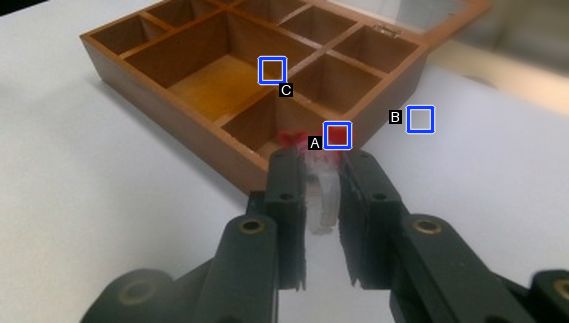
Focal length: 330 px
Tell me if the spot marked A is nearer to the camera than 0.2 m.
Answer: Yes.
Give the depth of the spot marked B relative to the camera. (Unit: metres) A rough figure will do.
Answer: About 0.29 m.
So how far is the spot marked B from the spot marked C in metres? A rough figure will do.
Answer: About 0.15 m.
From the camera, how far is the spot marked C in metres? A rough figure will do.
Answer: About 0.33 m.
